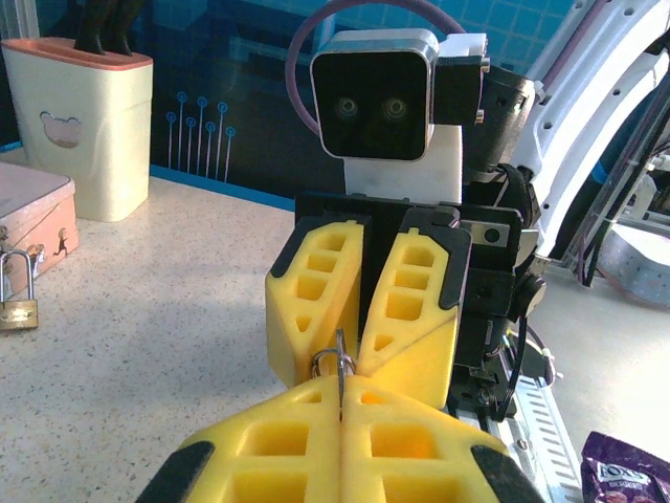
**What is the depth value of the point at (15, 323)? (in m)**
About 0.357 metres

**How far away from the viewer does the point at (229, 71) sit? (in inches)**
About 26.5 inches

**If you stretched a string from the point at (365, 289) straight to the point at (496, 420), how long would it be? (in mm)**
About 301 millimetres

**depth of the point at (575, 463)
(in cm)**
About 37.0 centimetres

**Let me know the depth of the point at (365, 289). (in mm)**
About 174 millimetres

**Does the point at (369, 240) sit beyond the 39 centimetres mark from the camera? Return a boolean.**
False

